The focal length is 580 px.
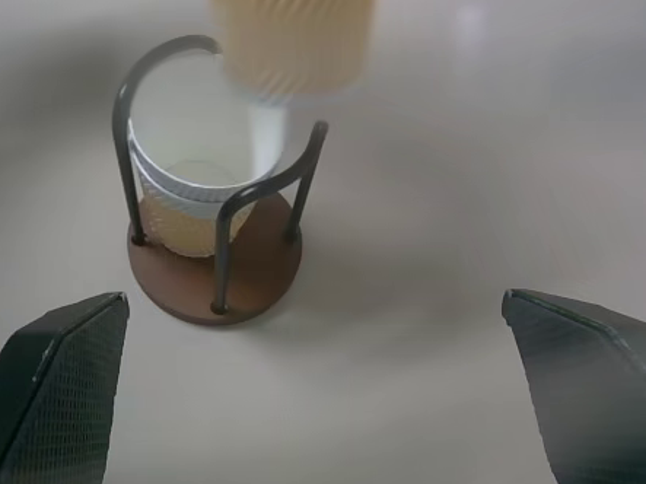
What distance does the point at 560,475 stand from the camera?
87mm

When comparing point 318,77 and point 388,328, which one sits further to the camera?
point 388,328

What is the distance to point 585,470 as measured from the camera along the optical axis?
8.1 centimetres

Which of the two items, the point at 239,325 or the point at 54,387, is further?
the point at 239,325

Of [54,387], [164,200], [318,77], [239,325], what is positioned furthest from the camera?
[239,325]

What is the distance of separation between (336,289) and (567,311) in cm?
25.9

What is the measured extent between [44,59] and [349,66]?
0.915 feet

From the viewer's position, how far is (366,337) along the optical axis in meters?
0.34

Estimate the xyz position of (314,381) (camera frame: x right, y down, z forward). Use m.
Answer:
(-0.005, 0.077, 0.318)

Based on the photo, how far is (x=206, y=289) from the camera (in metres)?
0.32

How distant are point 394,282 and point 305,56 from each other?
191 mm

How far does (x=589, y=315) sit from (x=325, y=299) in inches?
10.23

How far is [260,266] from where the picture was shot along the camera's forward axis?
333 mm

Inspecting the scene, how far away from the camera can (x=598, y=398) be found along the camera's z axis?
0.259 feet

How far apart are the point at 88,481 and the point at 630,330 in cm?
7.6

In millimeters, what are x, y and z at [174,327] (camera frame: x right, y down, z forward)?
(-83, 48, 315)

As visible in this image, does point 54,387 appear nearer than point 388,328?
Yes

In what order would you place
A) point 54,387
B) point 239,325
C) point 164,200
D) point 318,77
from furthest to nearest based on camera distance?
point 239,325, point 164,200, point 318,77, point 54,387

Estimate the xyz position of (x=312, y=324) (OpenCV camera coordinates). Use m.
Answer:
(-0.006, 0.048, 0.332)

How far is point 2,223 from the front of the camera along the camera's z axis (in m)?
0.32

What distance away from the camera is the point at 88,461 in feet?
0.26

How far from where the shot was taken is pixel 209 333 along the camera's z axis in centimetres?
31.8

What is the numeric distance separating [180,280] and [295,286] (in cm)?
6.8
